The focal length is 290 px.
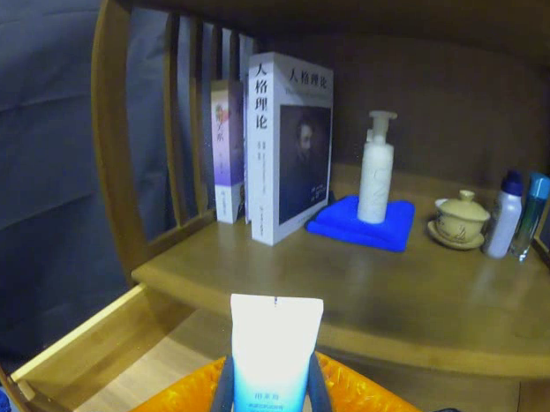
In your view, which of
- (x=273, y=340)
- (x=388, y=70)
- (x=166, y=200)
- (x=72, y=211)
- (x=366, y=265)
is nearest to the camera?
(x=273, y=340)

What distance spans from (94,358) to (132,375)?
0.060 metres

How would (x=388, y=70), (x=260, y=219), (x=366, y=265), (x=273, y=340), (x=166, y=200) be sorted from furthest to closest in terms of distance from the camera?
(x=166, y=200), (x=388, y=70), (x=260, y=219), (x=366, y=265), (x=273, y=340)

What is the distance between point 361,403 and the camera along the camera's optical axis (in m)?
0.077

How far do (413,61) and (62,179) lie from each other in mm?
899

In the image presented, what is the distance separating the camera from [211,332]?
336mm

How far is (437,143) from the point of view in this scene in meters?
0.415

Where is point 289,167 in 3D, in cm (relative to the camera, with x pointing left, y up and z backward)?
(-1.8, 5.6, -35.6)

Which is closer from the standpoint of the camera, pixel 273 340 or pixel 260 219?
pixel 273 340

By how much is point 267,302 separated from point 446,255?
299mm

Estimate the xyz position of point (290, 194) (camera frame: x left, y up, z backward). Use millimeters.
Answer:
(-20, 17, -371)

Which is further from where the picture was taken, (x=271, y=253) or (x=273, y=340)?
(x=271, y=253)

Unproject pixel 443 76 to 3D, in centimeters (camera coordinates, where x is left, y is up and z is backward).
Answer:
(-27.5, 25.5, -37.2)

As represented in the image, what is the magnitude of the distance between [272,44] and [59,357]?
62.2 cm

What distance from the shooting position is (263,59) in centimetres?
29.3

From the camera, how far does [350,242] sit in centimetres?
36.3

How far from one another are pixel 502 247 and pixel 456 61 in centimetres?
34.6

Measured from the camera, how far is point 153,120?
835 mm

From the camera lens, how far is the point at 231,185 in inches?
15.87

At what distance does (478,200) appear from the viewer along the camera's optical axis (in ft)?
1.331

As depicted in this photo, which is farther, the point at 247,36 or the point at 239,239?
the point at 247,36

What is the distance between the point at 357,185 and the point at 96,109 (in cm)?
41.3

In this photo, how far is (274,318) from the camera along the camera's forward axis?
0.402 feet
